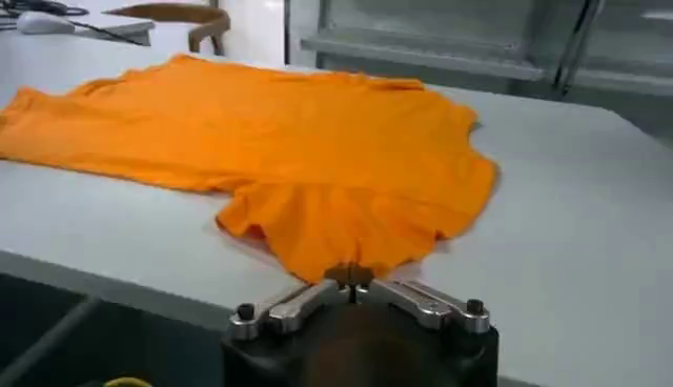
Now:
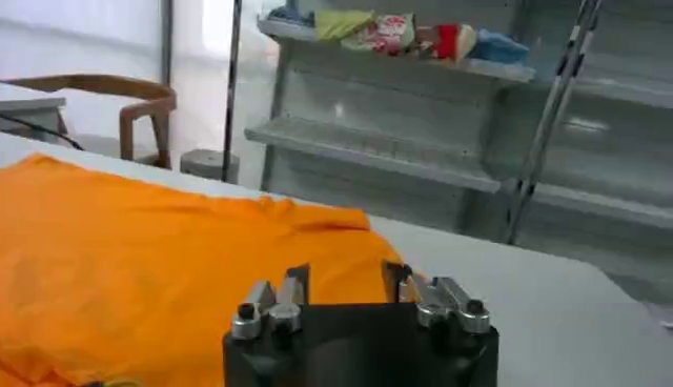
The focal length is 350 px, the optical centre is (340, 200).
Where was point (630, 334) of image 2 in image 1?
[618, 139]
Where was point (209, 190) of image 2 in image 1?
[304, 71]
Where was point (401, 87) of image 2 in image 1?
out of view
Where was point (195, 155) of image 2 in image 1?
hidden
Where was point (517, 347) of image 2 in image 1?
[531, 140]
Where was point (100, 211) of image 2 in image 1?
[239, 83]
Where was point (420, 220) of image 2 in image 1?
hidden
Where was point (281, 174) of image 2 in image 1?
hidden
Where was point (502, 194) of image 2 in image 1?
[543, 82]
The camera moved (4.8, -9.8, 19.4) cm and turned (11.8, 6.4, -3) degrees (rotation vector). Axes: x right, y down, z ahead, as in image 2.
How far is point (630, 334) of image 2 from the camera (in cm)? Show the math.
Same point in image 1: (618, 139)
Lens distortion: small
Corrected for the turn = (618, 139) rotated by (-11.8, -6.4, 3) degrees = (558, 226)
Disparity in y = 226 - 334 = -108 px
Pixels from centre = 226 - 200 = 26 px
Depth = (focal length * move down - pixels from centre * move ahead) / disparity = (350 * (-9.8) - 26 * 19.4) / (-108) = (-3430 - 504.4) / (-108) = -3934.4 / (-108) = 36.4 cm
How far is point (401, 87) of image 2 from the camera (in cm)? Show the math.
Same point in image 1: out of view, so can't triangulate
Depth by eye ~ 144.8 cm
